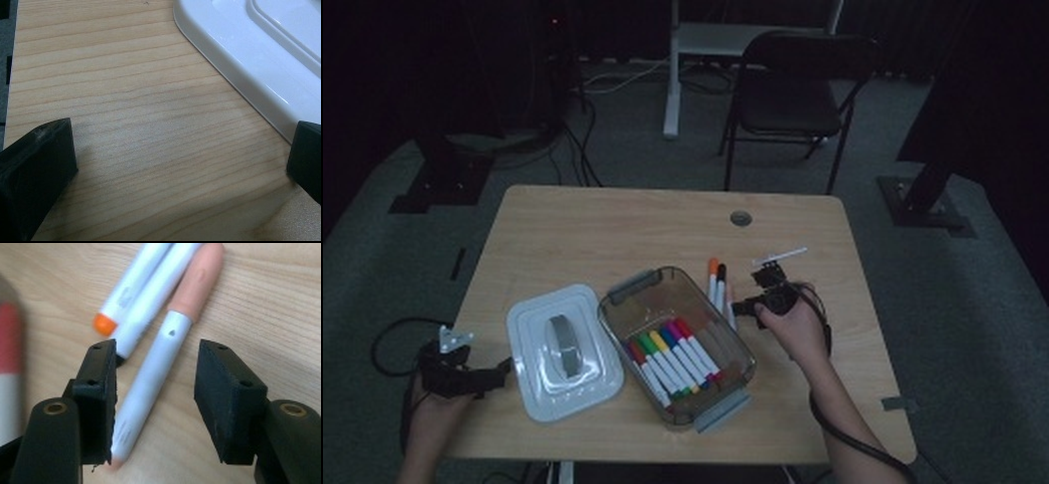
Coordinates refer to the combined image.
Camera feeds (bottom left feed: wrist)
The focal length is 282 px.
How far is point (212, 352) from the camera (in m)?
0.091
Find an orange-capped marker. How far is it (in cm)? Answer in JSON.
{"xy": [144, 263], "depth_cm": 16.2}
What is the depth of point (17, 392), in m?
0.168
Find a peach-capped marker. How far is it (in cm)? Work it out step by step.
Location: (196, 274)
Opposite edges: (151, 347), (174, 359)
Apparent size = √((174 − 151)² + (359 − 347)²) = 26 px
True size ≈ 1.4 cm
Depth = focal length × true size ÷ apparent size = 282 × 1.4 ÷ 26 = 15.2 cm
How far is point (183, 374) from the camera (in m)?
0.156
